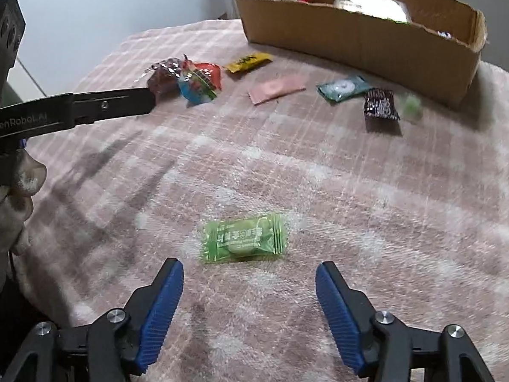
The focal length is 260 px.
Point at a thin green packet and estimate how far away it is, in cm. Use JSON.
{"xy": [256, 236], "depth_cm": 14.5}
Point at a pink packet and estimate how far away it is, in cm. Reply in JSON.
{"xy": [275, 87], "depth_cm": 21.8}
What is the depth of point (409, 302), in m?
0.109
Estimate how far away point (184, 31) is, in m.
0.359
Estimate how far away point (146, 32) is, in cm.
40.9
